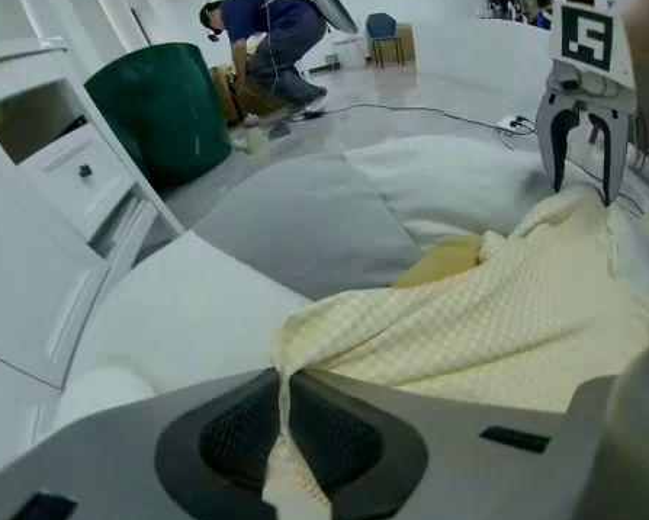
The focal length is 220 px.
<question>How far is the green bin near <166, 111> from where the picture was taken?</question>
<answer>73.5 cm</answer>
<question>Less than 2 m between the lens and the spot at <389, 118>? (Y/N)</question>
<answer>Y</answer>
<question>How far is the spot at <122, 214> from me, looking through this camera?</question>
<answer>45.4 cm</answer>
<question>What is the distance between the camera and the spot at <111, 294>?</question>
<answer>21.6 cm</answer>
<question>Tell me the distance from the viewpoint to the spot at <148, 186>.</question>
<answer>55.9 cm</answer>
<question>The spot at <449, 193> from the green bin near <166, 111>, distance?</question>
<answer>115.7 cm</answer>
